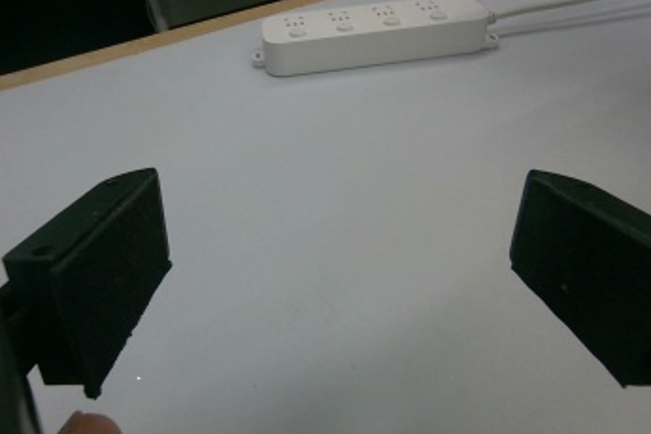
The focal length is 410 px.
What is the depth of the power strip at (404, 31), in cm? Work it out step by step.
Actual span: about 22.6 cm
Edge pixels: (261, 48), (498, 20)
Span in the image = sqrt((498 - 261)^2 + (48 - 20)^2) = 239 px
Distance = focal length * actual span / span in the image = 410 * 22.6 / 239 = 38.8 cm
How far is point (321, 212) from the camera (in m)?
0.245
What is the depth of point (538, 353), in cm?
17.3
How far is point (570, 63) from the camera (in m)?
0.352
